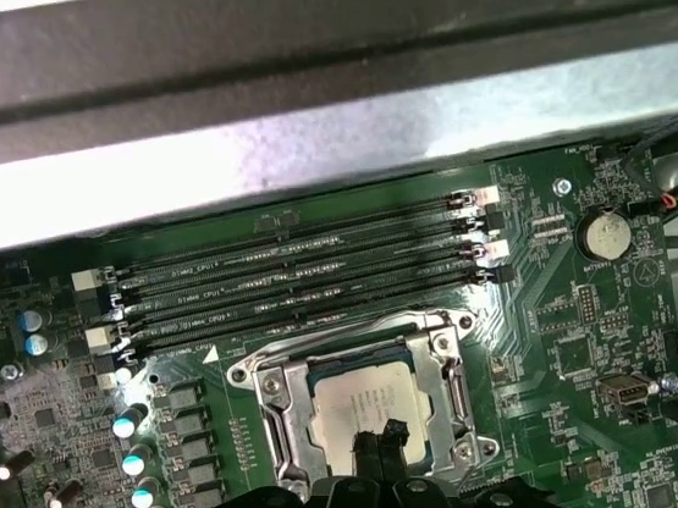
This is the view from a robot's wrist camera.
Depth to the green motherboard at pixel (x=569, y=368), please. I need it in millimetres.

about 207 millimetres

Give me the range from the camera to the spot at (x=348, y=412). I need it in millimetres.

about 191 millimetres

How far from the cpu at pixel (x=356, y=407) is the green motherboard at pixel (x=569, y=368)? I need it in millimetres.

about 96 millimetres

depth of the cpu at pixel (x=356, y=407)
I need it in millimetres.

about 191 millimetres

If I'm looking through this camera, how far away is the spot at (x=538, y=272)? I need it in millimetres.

about 203 millimetres

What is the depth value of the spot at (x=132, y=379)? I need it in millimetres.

about 189 millimetres

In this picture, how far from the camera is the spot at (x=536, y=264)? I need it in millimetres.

about 203 millimetres

